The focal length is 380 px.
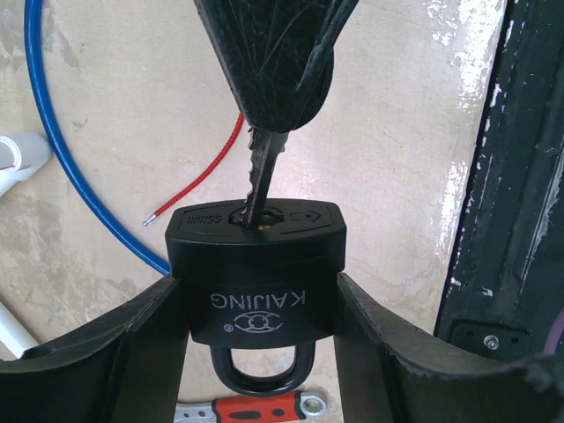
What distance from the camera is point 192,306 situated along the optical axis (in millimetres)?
125

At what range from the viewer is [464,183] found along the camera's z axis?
32.9 centimetres

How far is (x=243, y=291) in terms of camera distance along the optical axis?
0.390 feet

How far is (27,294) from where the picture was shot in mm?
449

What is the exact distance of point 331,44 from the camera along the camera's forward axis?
0.088m

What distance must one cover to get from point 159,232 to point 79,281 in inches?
4.95

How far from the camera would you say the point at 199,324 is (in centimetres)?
12.8

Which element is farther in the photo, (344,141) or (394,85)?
(344,141)

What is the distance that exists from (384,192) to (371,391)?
0.276m

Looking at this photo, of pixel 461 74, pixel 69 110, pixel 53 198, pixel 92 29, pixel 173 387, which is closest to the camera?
pixel 173 387

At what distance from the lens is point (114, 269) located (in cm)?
41.6

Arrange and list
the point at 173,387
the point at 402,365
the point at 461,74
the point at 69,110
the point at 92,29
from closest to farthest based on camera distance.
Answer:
the point at 402,365 → the point at 173,387 → the point at 461,74 → the point at 92,29 → the point at 69,110

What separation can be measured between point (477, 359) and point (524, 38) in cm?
30.7

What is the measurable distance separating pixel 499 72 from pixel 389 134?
0.309 feet

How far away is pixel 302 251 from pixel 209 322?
4.2 centimetres

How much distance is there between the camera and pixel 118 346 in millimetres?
78

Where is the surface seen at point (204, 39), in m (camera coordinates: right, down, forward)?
(-0.067, -0.149, 0.327)

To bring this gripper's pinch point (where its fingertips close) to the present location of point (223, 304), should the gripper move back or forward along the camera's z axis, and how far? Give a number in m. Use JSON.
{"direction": "back", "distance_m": 0.026}

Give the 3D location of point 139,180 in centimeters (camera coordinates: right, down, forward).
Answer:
(-14.2, -3.1, 37.8)

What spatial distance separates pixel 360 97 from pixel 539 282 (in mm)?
231

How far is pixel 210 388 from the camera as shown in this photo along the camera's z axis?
0.446 metres

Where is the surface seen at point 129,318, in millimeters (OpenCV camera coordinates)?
(-37, 26, 92)

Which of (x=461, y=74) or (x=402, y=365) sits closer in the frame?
(x=402, y=365)

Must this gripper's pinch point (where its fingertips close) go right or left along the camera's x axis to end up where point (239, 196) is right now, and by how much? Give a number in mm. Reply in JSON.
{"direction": "left", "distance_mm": 33}

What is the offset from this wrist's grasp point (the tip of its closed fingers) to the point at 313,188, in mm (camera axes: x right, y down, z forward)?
(37, -47, 204)

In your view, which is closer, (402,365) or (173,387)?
(402,365)

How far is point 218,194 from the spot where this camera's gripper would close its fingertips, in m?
0.231
